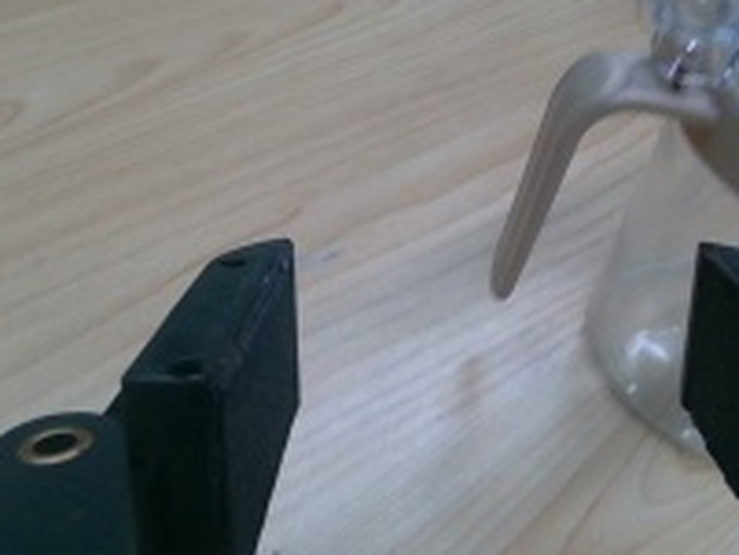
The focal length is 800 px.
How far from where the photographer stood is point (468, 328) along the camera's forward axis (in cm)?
22.3

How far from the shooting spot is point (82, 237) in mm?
234

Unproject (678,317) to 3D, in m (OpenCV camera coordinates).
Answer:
(0.072, 0.009, 0.183)

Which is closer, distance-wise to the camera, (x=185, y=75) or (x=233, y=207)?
(x=233, y=207)

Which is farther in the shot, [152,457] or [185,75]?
[185,75]

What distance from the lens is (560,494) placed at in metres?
0.19

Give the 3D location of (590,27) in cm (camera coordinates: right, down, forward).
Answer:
(9.6, -10.9, 33.8)

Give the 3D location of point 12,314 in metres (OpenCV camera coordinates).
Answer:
(-0.093, 0.009, 0.214)

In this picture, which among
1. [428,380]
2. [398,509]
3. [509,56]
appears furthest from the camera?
[509,56]

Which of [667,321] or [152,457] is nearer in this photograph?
[152,457]

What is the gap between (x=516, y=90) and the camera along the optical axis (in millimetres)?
302

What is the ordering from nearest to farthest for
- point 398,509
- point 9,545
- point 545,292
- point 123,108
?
point 9,545 → point 398,509 → point 545,292 → point 123,108

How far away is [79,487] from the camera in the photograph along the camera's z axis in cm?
6.1

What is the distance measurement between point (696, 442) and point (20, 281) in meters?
0.18

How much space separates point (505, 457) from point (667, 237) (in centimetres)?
6.6

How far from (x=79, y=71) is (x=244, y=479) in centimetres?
24.4

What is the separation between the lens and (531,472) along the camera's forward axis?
0.20m

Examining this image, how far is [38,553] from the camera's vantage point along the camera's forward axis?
2.16 inches

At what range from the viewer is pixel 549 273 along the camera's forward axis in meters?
0.24

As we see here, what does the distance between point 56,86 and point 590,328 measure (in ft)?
0.64

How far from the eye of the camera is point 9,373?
0.20 meters

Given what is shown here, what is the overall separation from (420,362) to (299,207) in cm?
6.7

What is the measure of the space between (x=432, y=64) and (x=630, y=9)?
0.366 ft
